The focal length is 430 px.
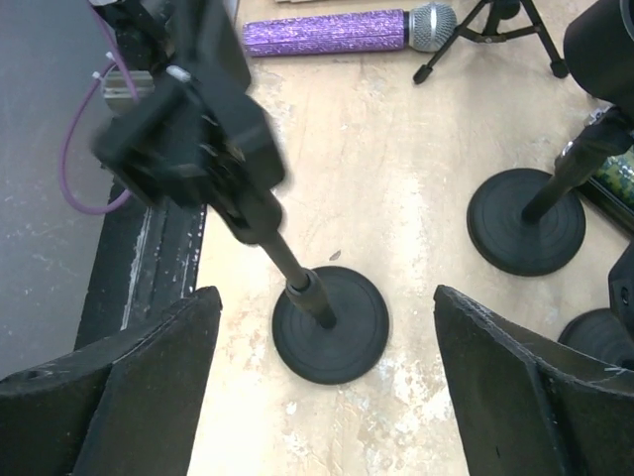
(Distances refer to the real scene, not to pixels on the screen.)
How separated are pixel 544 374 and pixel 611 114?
0.234 meters

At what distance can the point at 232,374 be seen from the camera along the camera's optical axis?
1.343 feet

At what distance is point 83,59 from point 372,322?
0.482 metres

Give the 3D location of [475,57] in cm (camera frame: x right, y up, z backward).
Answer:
(18.1, 20.7, -48.8)

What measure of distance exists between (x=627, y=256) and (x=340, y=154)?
0.304 meters

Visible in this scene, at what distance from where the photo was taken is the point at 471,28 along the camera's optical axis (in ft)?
1.636

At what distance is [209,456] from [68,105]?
43.3cm

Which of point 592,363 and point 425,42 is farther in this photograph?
point 425,42

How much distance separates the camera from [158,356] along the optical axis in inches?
4.00

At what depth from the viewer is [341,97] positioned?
0.492m

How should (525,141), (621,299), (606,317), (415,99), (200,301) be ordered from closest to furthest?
(200,301)
(621,299)
(606,317)
(525,141)
(415,99)

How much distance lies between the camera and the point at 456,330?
0.125 metres

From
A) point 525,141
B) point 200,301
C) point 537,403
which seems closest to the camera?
point 537,403

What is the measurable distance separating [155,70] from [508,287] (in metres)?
0.415

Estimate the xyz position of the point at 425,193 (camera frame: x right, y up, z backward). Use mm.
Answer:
(113, 46, -444)

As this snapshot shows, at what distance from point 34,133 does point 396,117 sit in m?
0.427

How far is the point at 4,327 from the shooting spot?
44.3cm

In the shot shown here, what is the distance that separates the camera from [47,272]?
1.502 ft

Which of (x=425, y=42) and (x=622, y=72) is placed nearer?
(x=622, y=72)

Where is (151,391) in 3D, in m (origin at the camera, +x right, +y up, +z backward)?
(-0.038, -0.035, -0.098)

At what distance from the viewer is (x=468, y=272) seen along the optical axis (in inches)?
16.26

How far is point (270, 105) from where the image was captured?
0.499 metres

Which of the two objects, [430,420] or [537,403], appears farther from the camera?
[430,420]
